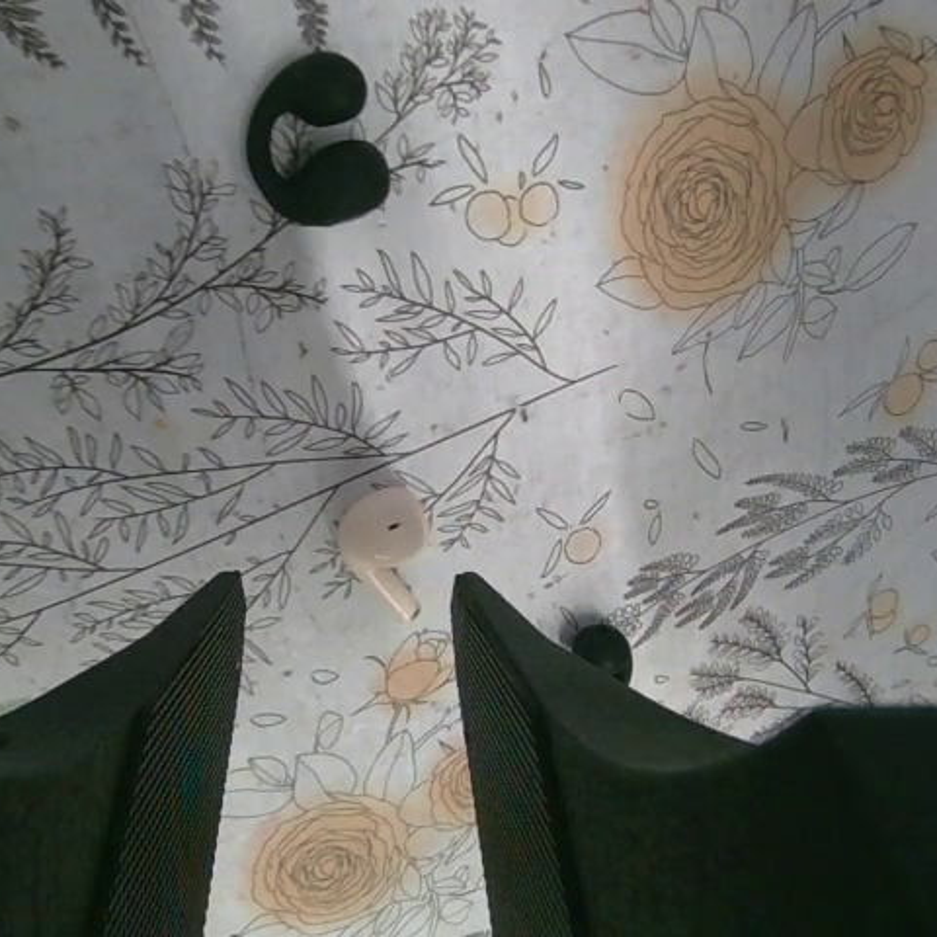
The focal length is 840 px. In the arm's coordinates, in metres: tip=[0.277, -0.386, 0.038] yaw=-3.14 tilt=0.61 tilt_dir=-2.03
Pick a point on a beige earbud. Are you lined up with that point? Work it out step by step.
Beige earbud: pixel (385, 522)
Where the gripper would land if it went straight down: (317, 531)
Gap right in the picture ~ 0.014 m
Gap up in the picture ~ 0.001 m
Picture right, in the arm's axes = (cos(yaw), sin(yaw)) = (cos(-3.14), sin(-3.14)) = (-1.000, -0.002)
Picture up, in the arm's axes = (-sin(yaw), cos(yaw)) = (0.002, -1.000)
Move = gap right * picture right + gap up * picture up = 0.014 * (-1.000, -0.002) + 0.001 * (0.002, -1.000) = (-0.014, -0.001) m
Target = tip + move = (0.277, -0.386) + (-0.014, -0.001) = (0.263, -0.387) m
Distance to move = sqrt((-0.014)**2 + (-0.001)**2) = 0.014 m
Lined up (within 0.02 m)? 0.014 < 0.02, so yes
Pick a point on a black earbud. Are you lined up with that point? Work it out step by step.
Black earbud: pixel (332, 190)
Where the gripper would land if it went straight down: (317, 531)
Gap right in the picture ~ 0.000 m
Gap up in the picture ~ 0.066 m
Picture right, in the arm's axes = (cos(yaw), sin(yaw)) = (cos(-3.14), sin(-3.14)) = (-1.000, -0.002)
Picture up, in the arm's axes = (-sin(yaw), cos(yaw)) = (0.002, -1.000)
Move = gap right * picture right + gap up * picture up = 0.000 * (-1.000, -0.002) + 0.066 * (0.002, -1.000) = (0.000, -0.066) m
Target = tip + move = (0.277, -0.386) + (0.000, -0.066) = (0.277, -0.452) m
Distance to move = sqrt(0.000**2 + (-0.066)**2) = 0.066 m
Lined up (within 0.02 m)? 0.066 >= 0.02, so no
